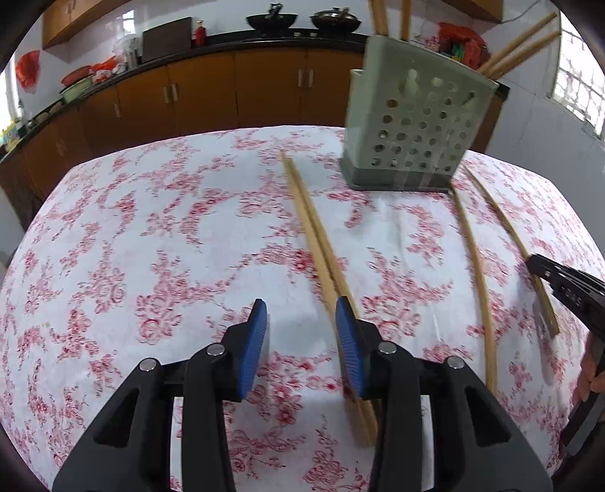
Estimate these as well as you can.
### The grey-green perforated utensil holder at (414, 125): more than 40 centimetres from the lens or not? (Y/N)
N

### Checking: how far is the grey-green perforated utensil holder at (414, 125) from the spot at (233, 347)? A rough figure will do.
21 centimetres or so.

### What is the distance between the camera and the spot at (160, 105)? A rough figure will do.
It's 100 centimetres away.

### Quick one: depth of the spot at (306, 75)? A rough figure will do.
The spot at (306, 75) sits about 103 centimetres away.

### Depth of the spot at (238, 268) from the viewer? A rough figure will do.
It's 15 centimetres away.

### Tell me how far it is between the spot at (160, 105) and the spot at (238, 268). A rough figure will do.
About 143 centimetres apart.

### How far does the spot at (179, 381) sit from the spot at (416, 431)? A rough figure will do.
approx 8 centimetres

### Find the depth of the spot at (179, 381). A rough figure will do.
Around 6 centimetres.

